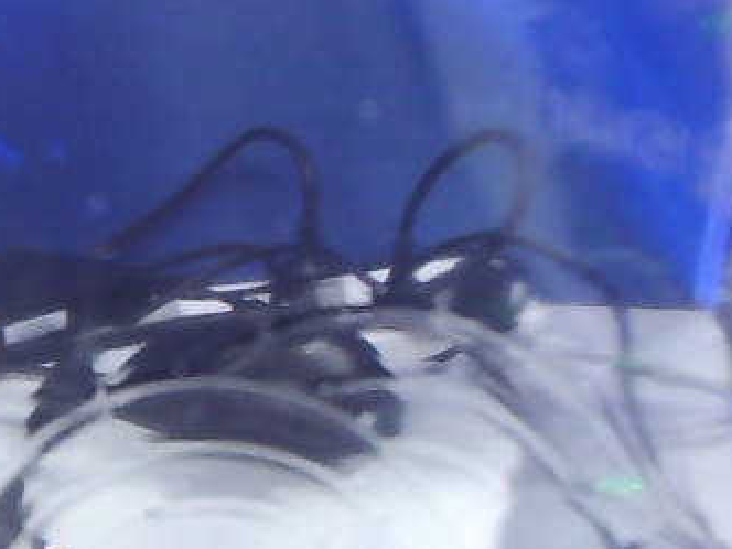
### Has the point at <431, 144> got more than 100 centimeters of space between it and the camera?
no

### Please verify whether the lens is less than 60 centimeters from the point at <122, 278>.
yes

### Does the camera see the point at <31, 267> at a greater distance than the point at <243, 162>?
no

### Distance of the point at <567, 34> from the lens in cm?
47.2 centimeters

